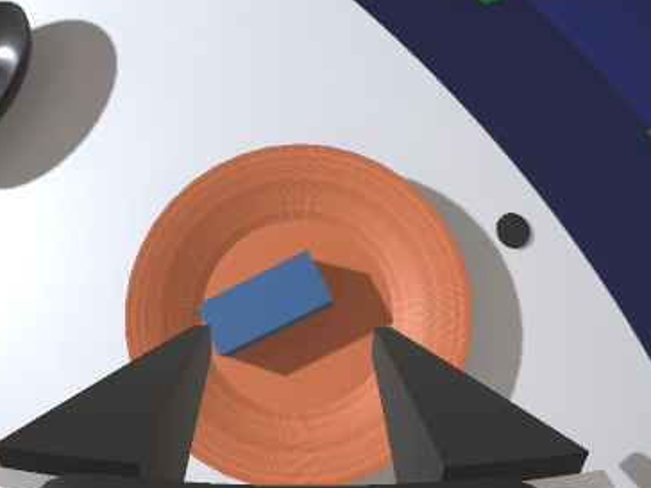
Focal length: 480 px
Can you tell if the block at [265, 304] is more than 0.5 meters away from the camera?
nope
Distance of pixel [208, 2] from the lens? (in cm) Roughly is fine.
I'd say 33 centimeters.
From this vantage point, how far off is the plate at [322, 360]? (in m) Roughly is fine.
The camera is 0.26 meters from the plate at [322, 360].
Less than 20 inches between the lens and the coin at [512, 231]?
yep
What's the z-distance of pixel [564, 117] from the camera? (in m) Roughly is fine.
1.24 meters, roughly.
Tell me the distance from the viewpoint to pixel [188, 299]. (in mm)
Estimated at 264 millimeters.
